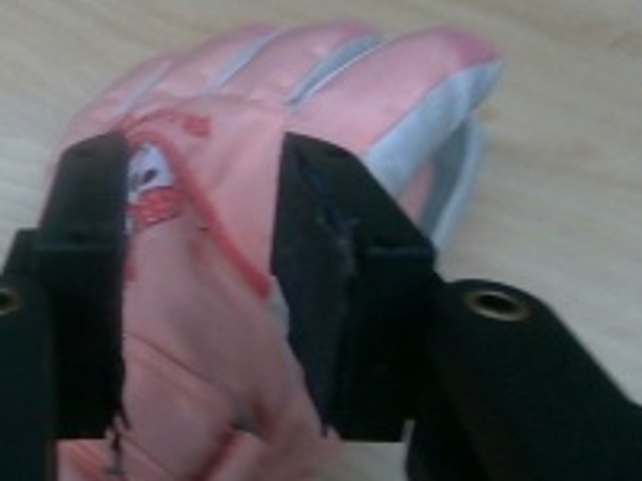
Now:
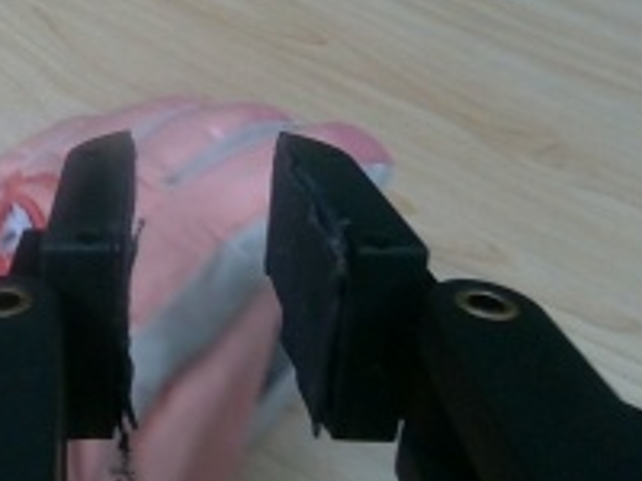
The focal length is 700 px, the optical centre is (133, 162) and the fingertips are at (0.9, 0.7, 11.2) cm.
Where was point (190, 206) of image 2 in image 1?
[319, 124]
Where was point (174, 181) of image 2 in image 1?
[295, 101]
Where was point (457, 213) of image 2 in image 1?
[539, 114]
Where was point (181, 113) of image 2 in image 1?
[276, 37]
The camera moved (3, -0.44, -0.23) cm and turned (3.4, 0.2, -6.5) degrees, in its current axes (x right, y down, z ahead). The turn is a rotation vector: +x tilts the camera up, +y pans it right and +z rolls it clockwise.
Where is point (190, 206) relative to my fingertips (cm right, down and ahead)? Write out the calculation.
Match in image 1: (319, 124)
Lens distortion: small
With the camera's turn undone = (319, 124) rotated by (-3.4, -0.2, 6.5) degrees = (317, 187)
Shift in x = 317 - 190 = 127 px
Pixels from centre = 317 - 133 = 184 px
Depth = (focal length × move right - pixels from centre × move ahead) / shift = (700 × 3 - 184 × (-0.23)) / 127 = (2100 - (-42.32)) / 127 = 2142.32 / 127 = 16.9 cm
Right of the camera = (x - centre x) × depth / focal length = (190 - 133) × 16.9 / 700 = 1.4 cm
Down from the camera = (y - centre y) × depth / focal length = (206 - 162) × 16.9 / 700 = 1.1 cm
Offset = (right, down, depth) - fingertips = (1.4, 1.1, 16.9) - (0.9, 0.7, 11.2) = (0.5, 0.4, 5.7) cm
Is that point where the fingertips would close? no
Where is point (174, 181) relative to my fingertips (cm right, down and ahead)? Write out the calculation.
Match in image 1: (295, 101)
Lens distortion: small
With the camera's turn undone = (295, 101) rotated by (-3.4, -0.2, 6.5) degrees = (296, 161)
Shift in x = 296 - 174 = 122 px
Pixels from centre = 296 - 133 = 163 px
Depth = (focal length × move right - pixels from centre × move ahead) / shift = (700 × 3 - 163 × (-0.23)) / 122 = (2100 - (-37.49)) / 122 = 2137.49 / 122 = 17.5 cm
Right of the camera = (x - centre x) × depth / focal length = (174 - 133) × 17.5 / 700 = 1.0 cm
Down from the camera = (y - centre y) × depth / focal length = (181 - 162) × 17.5 / 700 = 0.5 cm
Offset = (right, down, depth) - fingertips = (1.0, 0.5, 17.5) - (0.9, 0.7, 11.2) = (0.1, -0.2, 6.3) cm
Is that point where the fingertips would close? no
